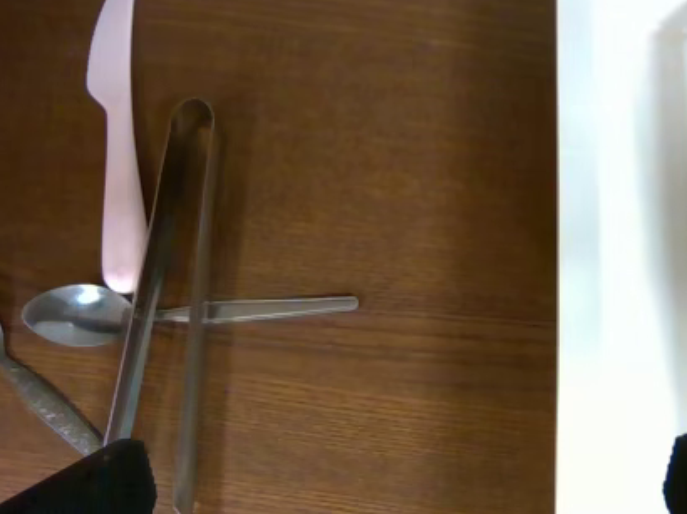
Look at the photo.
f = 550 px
The vertical direction in the image that takes the gripper toward the pale plastic knife at (108, 56) is up.
The gripper lines up with the pale plastic knife at (108, 56) by moving to the left.
